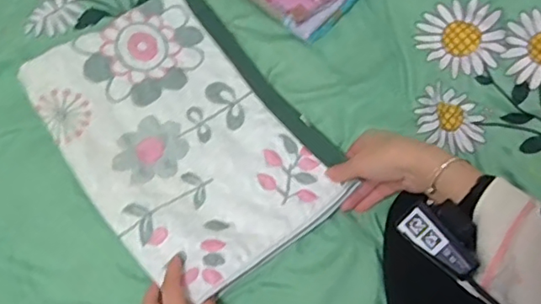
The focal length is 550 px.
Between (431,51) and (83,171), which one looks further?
(431,51)

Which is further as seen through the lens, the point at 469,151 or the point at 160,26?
the point at 160,26

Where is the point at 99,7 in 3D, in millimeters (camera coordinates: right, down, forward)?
(-224, -190, 720)

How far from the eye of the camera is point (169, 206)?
60.7 cm

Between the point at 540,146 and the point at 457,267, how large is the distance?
26.4 centimetres

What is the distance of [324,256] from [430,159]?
16.1 cm

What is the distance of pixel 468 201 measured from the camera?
18.13 inches

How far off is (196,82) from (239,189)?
0.479 feet

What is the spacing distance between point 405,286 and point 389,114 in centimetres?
20.2

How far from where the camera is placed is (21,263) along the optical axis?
0.598 metres

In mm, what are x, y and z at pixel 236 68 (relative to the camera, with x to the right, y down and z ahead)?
(-41, -102, 677)

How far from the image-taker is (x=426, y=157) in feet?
1.661

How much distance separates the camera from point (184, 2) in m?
0.705

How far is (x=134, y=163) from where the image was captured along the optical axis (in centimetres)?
62.7

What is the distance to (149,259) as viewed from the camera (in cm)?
58.6

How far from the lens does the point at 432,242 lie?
1.486 feet

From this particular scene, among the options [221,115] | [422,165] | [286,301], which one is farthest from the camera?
[221,115]

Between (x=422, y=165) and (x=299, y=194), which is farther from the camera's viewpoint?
(x=299, y=194)

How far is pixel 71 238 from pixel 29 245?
0.151 feet

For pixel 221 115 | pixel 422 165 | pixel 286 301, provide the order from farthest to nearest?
pixel 221 115 → pixel 286 301 → pixel 422 165

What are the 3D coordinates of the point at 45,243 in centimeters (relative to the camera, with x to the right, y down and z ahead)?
(-24.7, 10.1, 60.8)

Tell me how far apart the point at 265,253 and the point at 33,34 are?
41.5 centimetres

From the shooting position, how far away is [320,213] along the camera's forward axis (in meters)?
0.588
